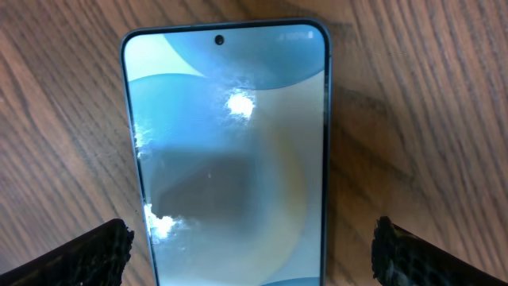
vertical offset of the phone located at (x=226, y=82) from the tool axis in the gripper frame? up: 2.0 in
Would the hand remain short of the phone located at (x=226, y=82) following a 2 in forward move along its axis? no
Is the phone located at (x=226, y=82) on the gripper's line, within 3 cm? no
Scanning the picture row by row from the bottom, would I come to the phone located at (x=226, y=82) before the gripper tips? no
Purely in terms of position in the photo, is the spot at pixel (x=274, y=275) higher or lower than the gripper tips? lower
